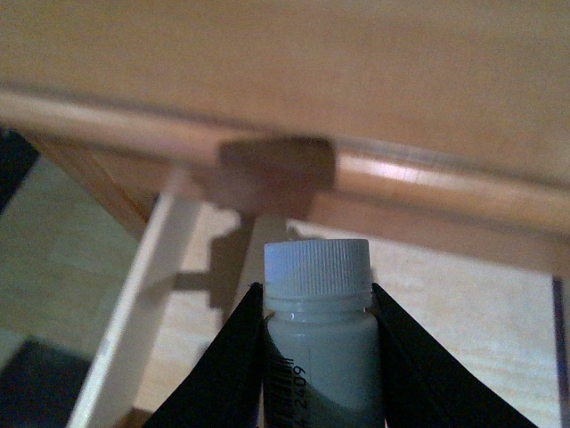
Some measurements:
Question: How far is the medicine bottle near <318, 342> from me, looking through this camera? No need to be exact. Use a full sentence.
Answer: From the viewpoint of this photo, the medicine bottle near <318, 342> is 0.08 m away.

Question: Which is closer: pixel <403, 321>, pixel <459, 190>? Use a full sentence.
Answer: Of pixel <403, 321> and pixel <459, 190>, nearest the camera position is pixel <403, 321>.

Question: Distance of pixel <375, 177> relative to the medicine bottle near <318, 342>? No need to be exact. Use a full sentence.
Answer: Measured in 3D, the distance from the medicine bottle near <318, 342> to pixel <375, 177> is 0.08 m.

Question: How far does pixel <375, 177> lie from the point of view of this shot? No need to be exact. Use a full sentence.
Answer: Pixel <375, 177> appears at a camera distance of 0.14 m.

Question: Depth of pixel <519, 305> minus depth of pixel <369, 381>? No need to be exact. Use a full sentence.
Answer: In this image, pixel <519, 305> is behind pixel <369, 381> by roughly 0.24 m.

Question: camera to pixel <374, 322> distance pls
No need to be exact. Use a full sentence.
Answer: From the viewpoint of this photo, pixel <374, 322> is 0.08 m away.

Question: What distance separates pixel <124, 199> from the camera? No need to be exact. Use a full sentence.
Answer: In this image, the depth of pixel <124, 199> is roughly 0.26 m.

